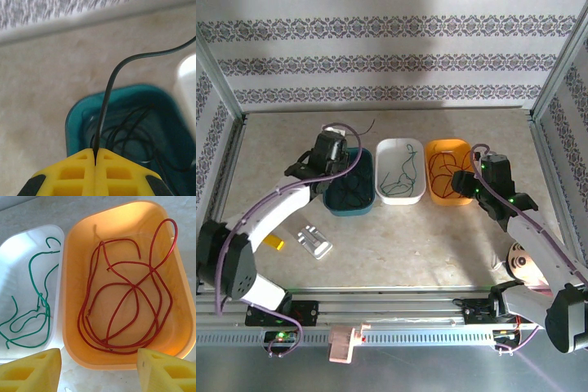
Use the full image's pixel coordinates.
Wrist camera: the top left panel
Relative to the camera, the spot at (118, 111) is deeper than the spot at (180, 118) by 71 mm.
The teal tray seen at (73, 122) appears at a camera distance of 243 mm.
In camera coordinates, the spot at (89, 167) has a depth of 69 mm.
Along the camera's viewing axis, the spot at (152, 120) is 280 mm out.
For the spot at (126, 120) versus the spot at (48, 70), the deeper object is the spot at (48, 70).
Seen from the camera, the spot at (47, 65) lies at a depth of 384 mm.
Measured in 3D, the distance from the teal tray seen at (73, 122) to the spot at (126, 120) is 99 mm.
